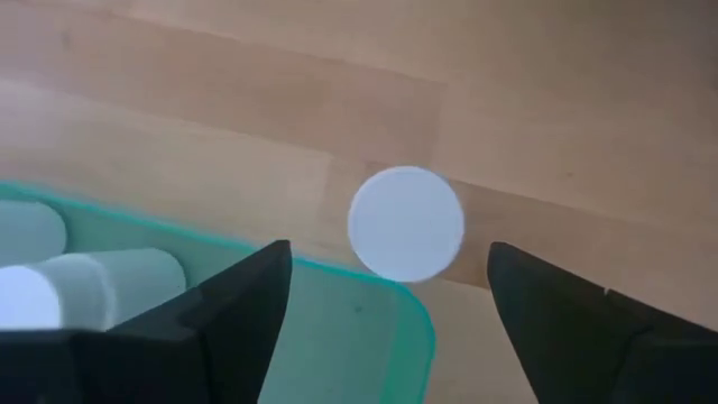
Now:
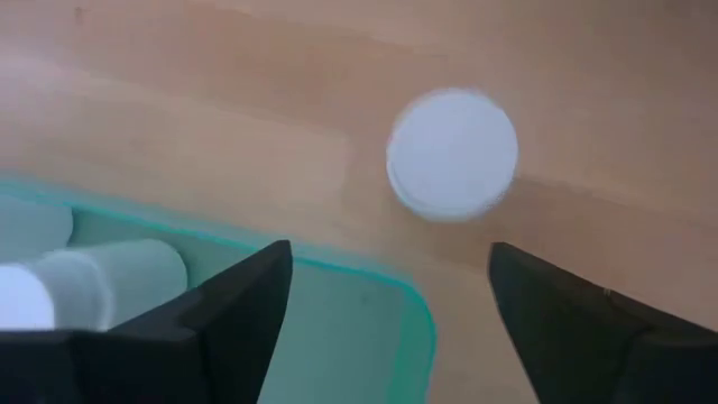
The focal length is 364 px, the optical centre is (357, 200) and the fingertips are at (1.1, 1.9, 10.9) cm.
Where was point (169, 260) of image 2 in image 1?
[168, 266]
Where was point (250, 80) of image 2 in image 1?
[235, 102]
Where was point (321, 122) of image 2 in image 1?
[304, 142]
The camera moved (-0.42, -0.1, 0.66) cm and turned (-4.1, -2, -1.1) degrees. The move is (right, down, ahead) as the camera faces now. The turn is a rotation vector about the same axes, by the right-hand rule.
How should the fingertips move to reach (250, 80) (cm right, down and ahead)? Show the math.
Same point in image 1: (235, 102)
Lens distortion: small
Corrected for the turn = (235, 102) rotated by (4.1, 2, 1.1) degrees = (249, 72)
Disparity in y = 72 − 80 = -8 px, too small to triangulate
Depth by eye ≈ 18.5 cm
Right of the camera = (x − centre x) × depth ÷ focal length = (250 − 357) × 18.5 ÷ 364 = -5.4 cm
Down from the camera = (y − centre y) × depth ÷ focal length = (80 − 200) × 18.5 ÷ 364 = -6.1 cm
From the fingertips = (right, down, depth) − fingertips = (-5.4, -6.1, 18.5) − (1.1, 1.9, 10.9) = (-6.5, -8.0, 7.6) cm
Between the fingers? no
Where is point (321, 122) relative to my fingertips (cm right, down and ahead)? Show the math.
Same point in image 1: (304, 142)
Lens distortion: small
Corrected for the turn = (304, 142) rotated by (4.1, 2, 1.1) degrees = (318, 114)
Disparity in y = 114 − 122 = -8 px, too small to triangulate
Depth by eye ≈ 18.0 cm
Right of the camera = (x − centre x) × depth ÷ focal length = (321 − 357) × 18.0 ÷ 364 = -1.8 cm
Down from the camera = (y − centre y) × depth ÷ focal length = (122 − 200) × 18.0 ÷ 364 = -3.9 cm
From the fingertips = (right, down, depth) − fingertips = (-1.8, -3.9, 18.0) − (1.1, 1.9, 10.9) = (-2.9, -5.8, 7.1) cm
Between the fingers? no
